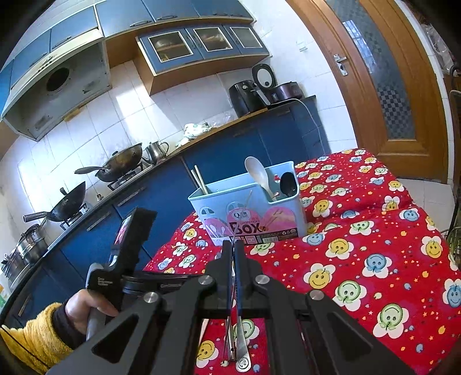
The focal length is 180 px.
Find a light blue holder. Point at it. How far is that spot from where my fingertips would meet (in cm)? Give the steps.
Where the fingertips would meet: pixel (232, 249), depth ≈ 12.9 cm
Light blue holder: pixel (266, 221), depth ≈ 27.2 cm
Ahead = object depth − fingertip depth = 27.2 − 12.9 = 14.3 cm
Right of the fingertips ≈ 5.5 cm
Down from the fingertips ≈ -0.3 cm
Total distance = √(ahead² + right² + down²) = √(14.3² + 5.5² + (-0.3)²) = 15.3 cm
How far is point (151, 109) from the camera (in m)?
1.10
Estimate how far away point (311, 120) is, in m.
1.22
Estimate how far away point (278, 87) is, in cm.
118.7
